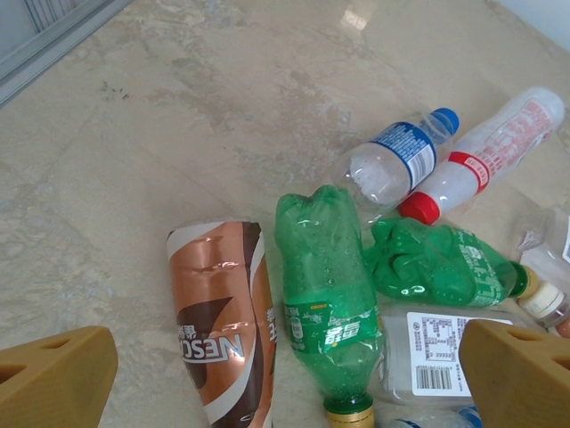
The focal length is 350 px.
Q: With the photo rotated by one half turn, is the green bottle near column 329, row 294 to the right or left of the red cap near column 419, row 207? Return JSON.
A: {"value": "right"}
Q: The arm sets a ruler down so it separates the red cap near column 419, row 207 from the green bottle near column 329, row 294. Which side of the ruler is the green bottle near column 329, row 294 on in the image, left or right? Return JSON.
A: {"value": "left"}
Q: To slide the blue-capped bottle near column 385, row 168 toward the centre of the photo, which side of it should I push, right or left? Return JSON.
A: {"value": "right"}
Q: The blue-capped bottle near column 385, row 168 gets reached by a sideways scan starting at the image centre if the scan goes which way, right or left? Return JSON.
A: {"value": "right"}
